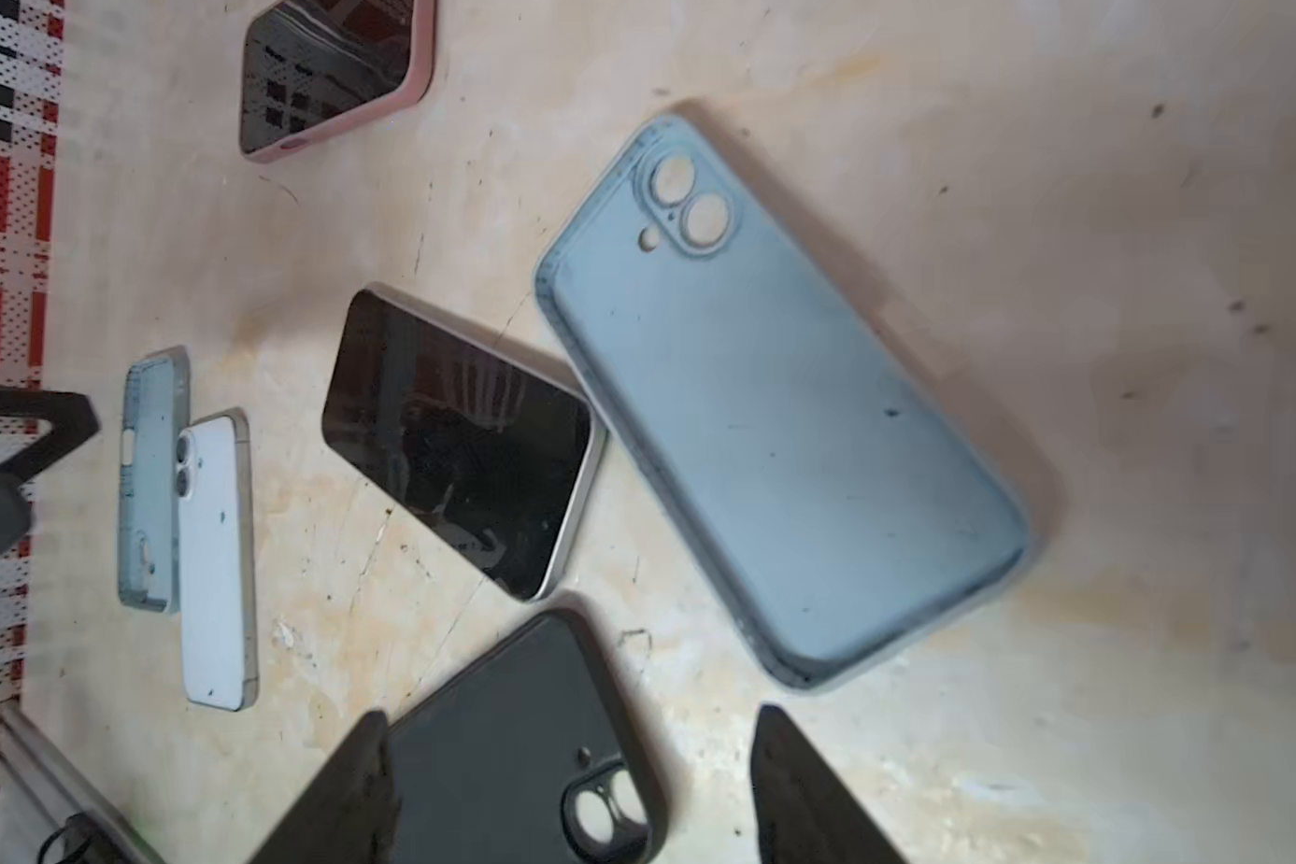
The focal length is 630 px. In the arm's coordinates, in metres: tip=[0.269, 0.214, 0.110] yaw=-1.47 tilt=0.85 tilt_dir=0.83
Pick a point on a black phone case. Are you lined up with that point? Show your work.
Black phone case: at (523, 730)
Where the gripper would land if lowered straight down: (770, 627)
Offset right in the image ≈ -0.087 m
Offset up in the image ≈ -0.042 m
Image right, in the arm's axes = (cos(yaw), sin(yaw)) = (cos(-1.47), sin(-1.47)) = (0.101, -0.995)
Image up, in the arm's axes = (-sin(yaw), cos(yaw)) = (0.995, 0.101)
Move = offset right * image right + offset up * image up = -0.087 * (0.101, -0.995) + (-0.042) * (0.995, 0.101) = (-0.051, 0.082) m
Goal = tip + move = (0.269, 0.214) + (-0.051, 0.082) = (0.218, 0.296) m
Distance to move = sqrt((-0.051)^2 + 0.082^2) = 0.097 m
Lined up (within 0.02 m)? 0.097 >= 0.02, so no
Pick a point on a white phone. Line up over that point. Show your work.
White phone: at (218, 626)
Where the gripper would land if lowered straight down: (770, 627)
Offset right in the image ≈ -0.300 m
Offset up in the image ≈ -0.036 m
Image right, in the arm's axes = (cos(yaw), sin(yaw)) = (cos(-1.47), sin(-1.47)) = (0.101, -0.995)
Image up, in the arm's axes = (-sin(yaw), cos(yaw)) = (0.995, 0.101)
Move = offset right * image right + offset up * image up = -0.300 * (0.101, -0.995) + (-0.036) * (0.995, 0.101) = (-0.066, 0.295) m
Goal = tip + move = (0.269, 0.214) + (-0.066, 0.295) = (0.203, 0.509) m
Distance to move = sqrt((-0.066)^2 + 0.295^2) = 0.302 m
Lined up already (within 0.02 m)? 0.302 >= 0.02, so no
